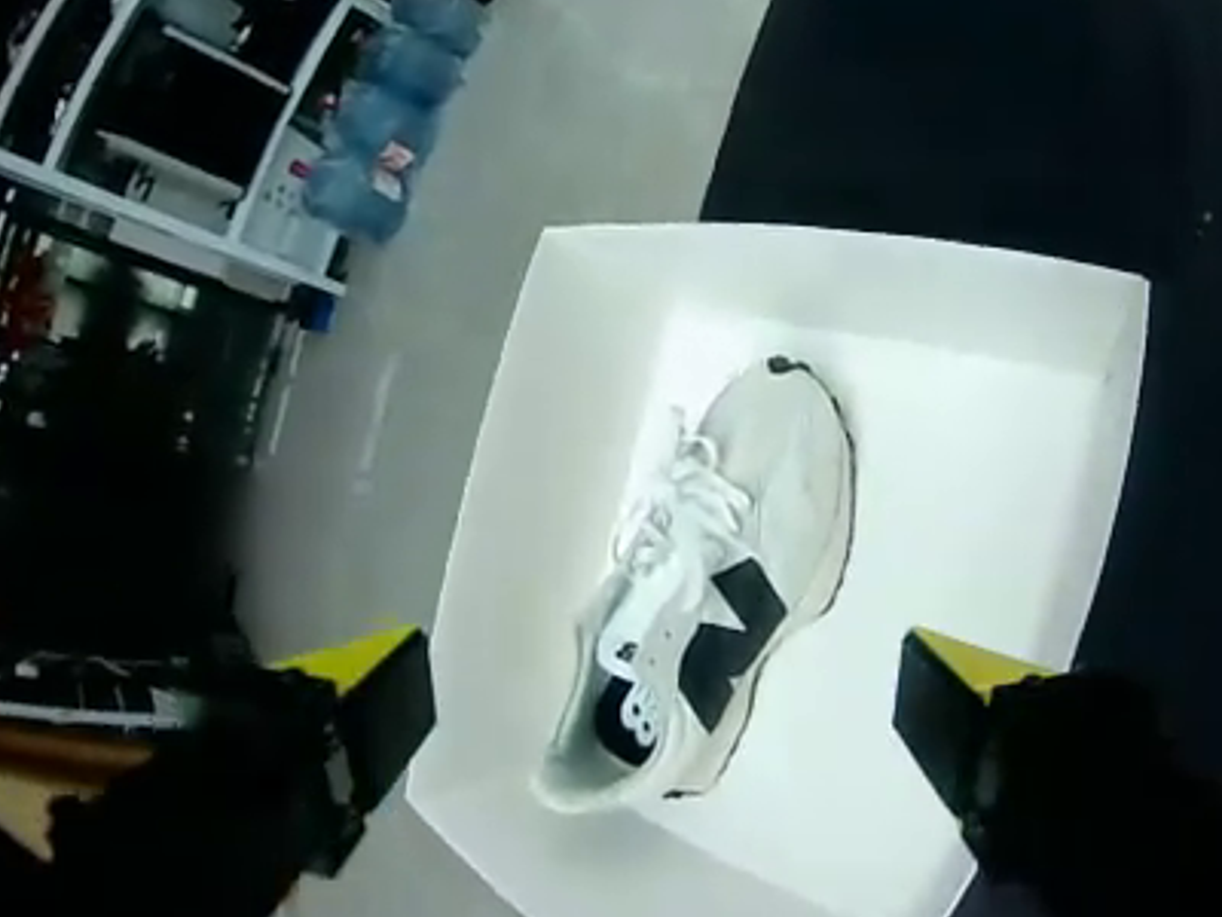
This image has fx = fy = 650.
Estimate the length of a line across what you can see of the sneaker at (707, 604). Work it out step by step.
Real size: about 11.0 cm
Endpoints: (614, 546), (777, 648)
Apparent size = sqrt((777 - 614)^2 + (648 - 546)^2) = 192 px
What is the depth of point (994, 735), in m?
0.07
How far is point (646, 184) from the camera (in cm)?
158.9
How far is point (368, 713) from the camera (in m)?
0.08
